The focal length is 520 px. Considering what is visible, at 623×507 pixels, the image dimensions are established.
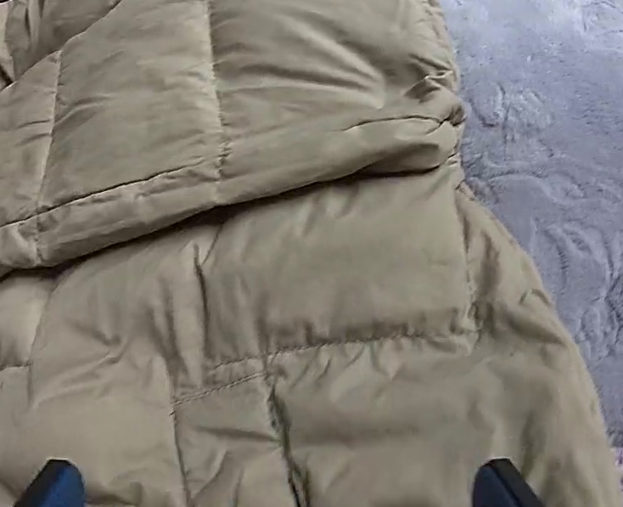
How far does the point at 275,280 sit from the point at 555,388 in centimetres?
9.1

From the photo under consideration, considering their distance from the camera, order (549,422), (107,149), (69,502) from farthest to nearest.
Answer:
(107,149) → (549,422) → (69,502)

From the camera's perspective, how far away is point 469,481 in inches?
4.87

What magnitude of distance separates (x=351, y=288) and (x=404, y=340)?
23 mm

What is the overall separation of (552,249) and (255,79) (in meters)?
0.127

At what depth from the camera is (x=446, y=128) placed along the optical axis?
0.176 m

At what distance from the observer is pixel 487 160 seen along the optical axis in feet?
0.627

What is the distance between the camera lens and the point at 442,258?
0.521 ft

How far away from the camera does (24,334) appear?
0.201 metres

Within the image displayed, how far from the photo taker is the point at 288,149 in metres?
0.178

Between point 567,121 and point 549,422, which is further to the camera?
point 567,121

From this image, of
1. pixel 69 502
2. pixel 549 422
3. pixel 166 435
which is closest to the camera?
pixel 69 502

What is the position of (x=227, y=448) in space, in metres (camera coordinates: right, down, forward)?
(-0.025, 0.059, 0.150)

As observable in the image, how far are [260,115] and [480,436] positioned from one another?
133 millimetres

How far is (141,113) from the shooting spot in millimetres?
206

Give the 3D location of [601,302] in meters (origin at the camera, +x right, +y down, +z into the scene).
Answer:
(0.095, 0.013, 0.153)

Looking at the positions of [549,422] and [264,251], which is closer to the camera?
[549,422]

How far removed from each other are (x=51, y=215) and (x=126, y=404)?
3.74 inches

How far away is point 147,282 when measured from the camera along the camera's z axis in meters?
0.184

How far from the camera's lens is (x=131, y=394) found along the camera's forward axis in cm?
16.8

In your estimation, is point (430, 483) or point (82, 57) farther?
point (82, 57)

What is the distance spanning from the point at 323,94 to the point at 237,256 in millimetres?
67

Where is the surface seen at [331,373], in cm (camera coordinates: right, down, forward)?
(0.6, 3.5, 15.2)
